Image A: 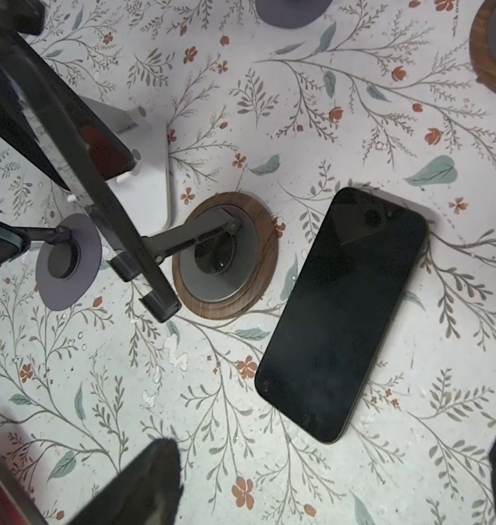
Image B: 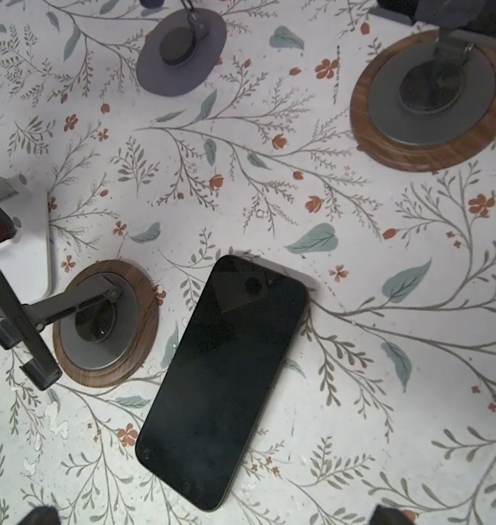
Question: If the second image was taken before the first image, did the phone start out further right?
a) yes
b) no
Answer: b

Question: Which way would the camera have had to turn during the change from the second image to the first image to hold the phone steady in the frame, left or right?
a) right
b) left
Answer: a

